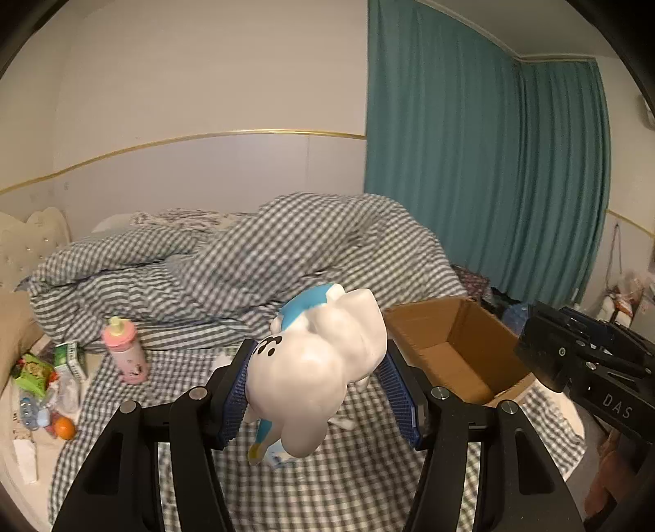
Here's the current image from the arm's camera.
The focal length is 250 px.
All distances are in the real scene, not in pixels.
Q: distance between the spot at column 466, row 346 and the spot at column 275, row 347?
572mm

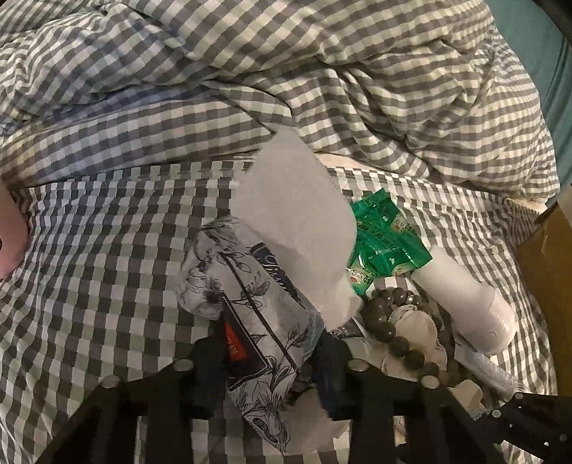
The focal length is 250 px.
Q: distance between the spot at column 225, row 457 and the spot at column 133, row 296?
104mm

